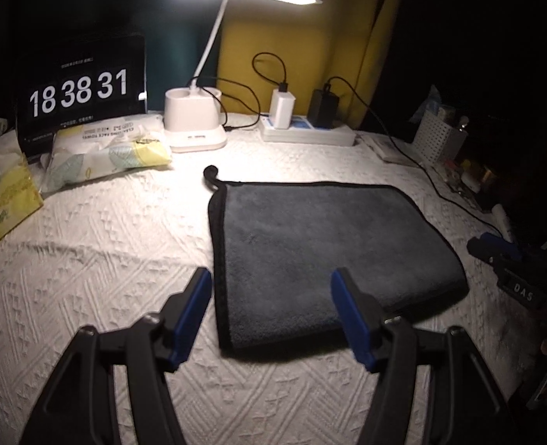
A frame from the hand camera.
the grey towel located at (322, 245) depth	0.242m
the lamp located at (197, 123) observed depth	0.344m
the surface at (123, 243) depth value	0.200m
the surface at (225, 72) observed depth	0.364m
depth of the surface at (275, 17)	0.290m
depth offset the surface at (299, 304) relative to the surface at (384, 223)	-0.101m
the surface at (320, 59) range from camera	0.355m
